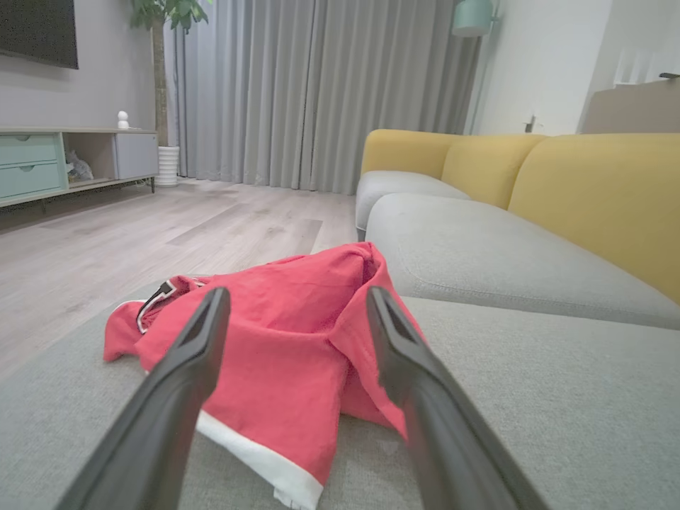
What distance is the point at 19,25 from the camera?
1.629 meters

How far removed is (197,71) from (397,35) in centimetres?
198.3

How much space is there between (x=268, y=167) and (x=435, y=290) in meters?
3.321

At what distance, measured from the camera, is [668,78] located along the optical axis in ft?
4.309

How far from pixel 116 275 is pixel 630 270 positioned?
161.1 centimetres

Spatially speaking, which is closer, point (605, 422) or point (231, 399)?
point (231, 399)

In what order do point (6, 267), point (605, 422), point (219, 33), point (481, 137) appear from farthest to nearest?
point (219, 33) → point (481, 137) → point (6, 267) → point (605, 422)

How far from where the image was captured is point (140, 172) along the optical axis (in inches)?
98.05

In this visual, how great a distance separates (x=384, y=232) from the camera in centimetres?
109.9

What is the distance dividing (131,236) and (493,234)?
1651mm

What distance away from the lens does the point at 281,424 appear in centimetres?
19.9

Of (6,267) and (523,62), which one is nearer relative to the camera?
(6,267)

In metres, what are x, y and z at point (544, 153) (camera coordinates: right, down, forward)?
(0.802, -0.401, 1.479)

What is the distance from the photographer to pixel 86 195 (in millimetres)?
2418

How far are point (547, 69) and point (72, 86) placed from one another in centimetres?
298.2

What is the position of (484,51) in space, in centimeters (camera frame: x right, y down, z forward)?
(126.7, -179.8, 326.3)

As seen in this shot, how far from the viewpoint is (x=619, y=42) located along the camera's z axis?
5.440 feet

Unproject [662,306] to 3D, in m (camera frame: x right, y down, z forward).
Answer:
(0.615, 0.099, 0.712)

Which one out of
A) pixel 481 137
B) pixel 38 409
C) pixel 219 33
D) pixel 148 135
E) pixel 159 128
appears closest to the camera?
pixel 38 409

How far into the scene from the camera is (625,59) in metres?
1.637

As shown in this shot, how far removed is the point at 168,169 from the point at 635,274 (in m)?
3.207

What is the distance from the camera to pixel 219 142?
143.04 inches

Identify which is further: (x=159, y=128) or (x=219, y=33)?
(x=219, y=33)
